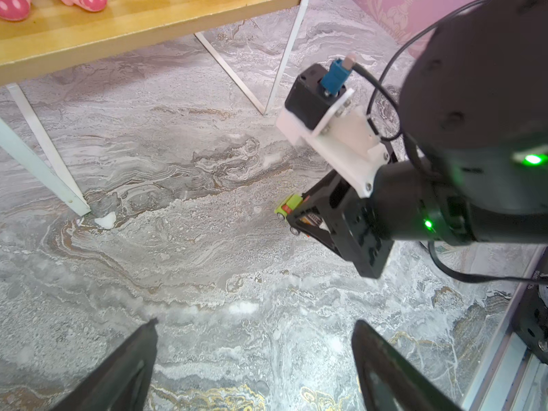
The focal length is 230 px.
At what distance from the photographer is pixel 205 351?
0.230 metres

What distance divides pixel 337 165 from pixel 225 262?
16.6cm

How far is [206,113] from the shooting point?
346mm

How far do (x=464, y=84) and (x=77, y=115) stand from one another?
39.0 centimetres

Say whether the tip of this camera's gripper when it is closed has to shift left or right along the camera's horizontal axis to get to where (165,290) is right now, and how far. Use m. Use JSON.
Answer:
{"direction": "left", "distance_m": 0.109}

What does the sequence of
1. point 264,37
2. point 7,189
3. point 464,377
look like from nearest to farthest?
point 7,189, point 464,377, point 264,37

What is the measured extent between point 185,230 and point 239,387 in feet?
0.535

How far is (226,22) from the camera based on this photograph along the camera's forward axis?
0.196 meters

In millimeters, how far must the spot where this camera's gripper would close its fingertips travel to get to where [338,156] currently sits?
130

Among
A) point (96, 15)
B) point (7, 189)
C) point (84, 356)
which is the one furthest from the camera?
point (7, 189)

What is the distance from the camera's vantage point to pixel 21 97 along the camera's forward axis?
268 mm

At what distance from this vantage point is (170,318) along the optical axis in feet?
0.758

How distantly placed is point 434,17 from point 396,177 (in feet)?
2.141

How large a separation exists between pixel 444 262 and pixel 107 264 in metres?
0.449

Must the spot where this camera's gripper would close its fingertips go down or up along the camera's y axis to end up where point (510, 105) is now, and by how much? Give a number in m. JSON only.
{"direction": "up", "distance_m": 0.078}

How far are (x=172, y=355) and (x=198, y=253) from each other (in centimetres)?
9.6

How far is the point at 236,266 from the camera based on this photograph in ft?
0.891

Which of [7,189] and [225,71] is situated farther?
[225,71]

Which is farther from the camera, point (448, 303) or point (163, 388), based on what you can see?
point (448, 303)

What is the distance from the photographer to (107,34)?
0.472 feet

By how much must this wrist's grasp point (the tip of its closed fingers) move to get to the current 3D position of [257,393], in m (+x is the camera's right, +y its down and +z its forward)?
(-0.009, 0.125, 0.135)

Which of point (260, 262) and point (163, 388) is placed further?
point (260, 262)

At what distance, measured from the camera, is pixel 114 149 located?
0.922ft

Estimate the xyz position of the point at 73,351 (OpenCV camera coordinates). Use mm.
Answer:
(-184, 126, 197)

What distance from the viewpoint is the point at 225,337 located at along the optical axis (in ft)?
0.788

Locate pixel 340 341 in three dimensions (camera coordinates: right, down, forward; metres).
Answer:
(0.075, 0.147, 0.275)

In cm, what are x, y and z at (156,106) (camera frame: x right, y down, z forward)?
(-17.5, -13.7, 32.4)
